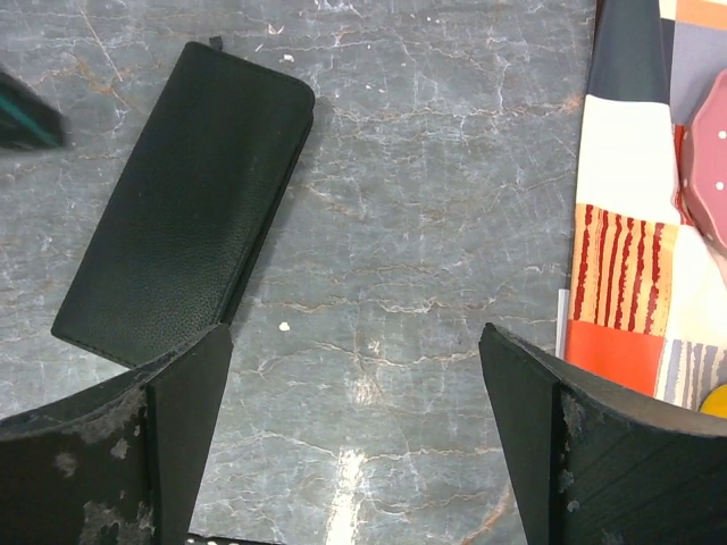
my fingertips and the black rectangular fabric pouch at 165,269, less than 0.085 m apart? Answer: No
